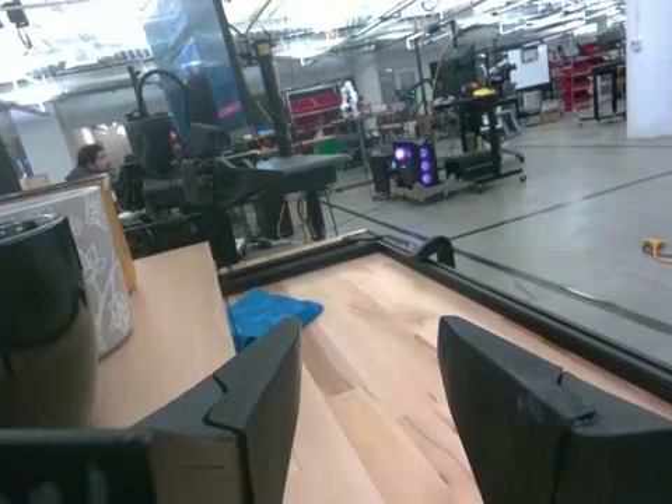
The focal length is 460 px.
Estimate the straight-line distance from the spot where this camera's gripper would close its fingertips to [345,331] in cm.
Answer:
45.8

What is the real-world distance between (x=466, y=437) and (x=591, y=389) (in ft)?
0.097

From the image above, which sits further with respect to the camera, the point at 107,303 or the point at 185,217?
the point at 185,217

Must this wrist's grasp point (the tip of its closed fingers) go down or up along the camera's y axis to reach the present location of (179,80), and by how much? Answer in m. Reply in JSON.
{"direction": "up", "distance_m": 0.493}

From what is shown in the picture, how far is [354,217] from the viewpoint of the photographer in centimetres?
461.7

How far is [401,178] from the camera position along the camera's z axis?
494.3 cm

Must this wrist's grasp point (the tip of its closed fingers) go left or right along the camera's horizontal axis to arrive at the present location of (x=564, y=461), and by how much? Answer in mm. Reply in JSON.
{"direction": "right", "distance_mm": 22}

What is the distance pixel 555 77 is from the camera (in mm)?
6189

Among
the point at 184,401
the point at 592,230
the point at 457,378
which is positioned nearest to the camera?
the point at 184,401

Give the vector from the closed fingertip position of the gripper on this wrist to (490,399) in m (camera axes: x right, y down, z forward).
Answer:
(0.019, 0.007, -0.029)

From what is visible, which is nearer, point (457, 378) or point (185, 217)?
point (457, 378)

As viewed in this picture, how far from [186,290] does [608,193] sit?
165.37 inches

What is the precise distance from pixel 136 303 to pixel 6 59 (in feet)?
18.638

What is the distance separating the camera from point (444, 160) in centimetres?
466.5

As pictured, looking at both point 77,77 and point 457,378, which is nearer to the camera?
point 457,378

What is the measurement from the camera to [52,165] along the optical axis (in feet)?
16.249

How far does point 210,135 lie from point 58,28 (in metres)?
5.255

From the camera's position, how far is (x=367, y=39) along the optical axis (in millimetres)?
5384

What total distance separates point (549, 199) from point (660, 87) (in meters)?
2.363

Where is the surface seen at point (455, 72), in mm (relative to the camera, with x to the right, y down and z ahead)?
(1223, -1845, 4670)

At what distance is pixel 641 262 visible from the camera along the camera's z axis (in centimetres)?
253.6

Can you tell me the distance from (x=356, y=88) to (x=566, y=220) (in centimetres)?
304.6

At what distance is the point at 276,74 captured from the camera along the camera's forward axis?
1563 millimetres

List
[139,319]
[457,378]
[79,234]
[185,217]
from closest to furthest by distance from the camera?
[457,378]
[79,234]
[139,319]
[185,217]

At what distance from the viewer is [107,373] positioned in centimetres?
24.8

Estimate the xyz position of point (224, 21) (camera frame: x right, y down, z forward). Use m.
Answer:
(-0.222, -0.459, 0.896)

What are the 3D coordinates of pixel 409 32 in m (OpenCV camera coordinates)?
(0.885, -2.653, 5.500)
